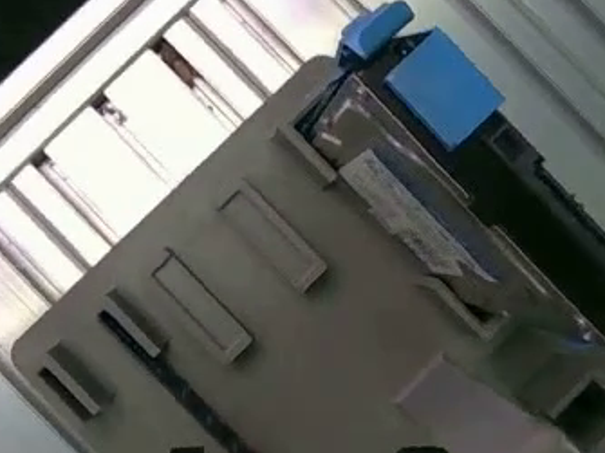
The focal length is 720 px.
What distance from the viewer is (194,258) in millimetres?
332

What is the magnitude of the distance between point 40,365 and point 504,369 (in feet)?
0.692

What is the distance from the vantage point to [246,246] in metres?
0.333

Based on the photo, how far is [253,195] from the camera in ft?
1.065

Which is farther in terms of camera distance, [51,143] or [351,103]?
[51,143]

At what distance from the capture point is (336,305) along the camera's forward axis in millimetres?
337

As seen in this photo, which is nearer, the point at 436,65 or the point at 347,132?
the point at 436,65

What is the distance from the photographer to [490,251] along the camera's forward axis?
213 mm

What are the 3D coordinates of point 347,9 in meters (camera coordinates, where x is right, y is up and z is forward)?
(0.022, 0.106, 0.350)

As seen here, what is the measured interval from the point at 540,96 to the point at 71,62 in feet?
0.755

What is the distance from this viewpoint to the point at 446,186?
19.7 centimetres

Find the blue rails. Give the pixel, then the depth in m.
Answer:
(443, 87), 0.189 m

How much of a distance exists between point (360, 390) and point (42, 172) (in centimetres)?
18.4

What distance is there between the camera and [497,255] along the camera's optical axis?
21.0 cm

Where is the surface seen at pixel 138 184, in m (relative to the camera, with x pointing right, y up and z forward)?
(-0.079, 0.020, 0.340)

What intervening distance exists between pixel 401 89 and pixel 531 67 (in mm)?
196

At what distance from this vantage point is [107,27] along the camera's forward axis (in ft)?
1.121
